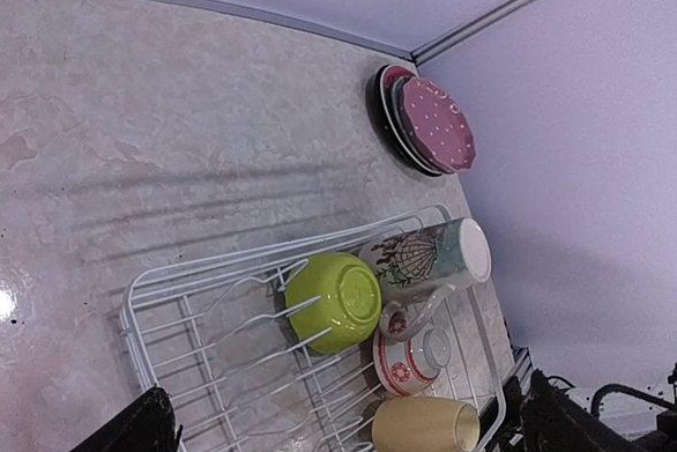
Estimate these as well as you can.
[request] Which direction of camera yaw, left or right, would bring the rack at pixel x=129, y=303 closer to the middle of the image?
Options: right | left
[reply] left
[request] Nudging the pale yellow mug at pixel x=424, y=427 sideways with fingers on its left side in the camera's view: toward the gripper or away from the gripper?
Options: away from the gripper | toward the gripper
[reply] away from the gripper
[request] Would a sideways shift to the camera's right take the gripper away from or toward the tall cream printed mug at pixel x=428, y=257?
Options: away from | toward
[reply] toward
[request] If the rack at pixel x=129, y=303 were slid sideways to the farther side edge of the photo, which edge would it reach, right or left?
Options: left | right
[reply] right
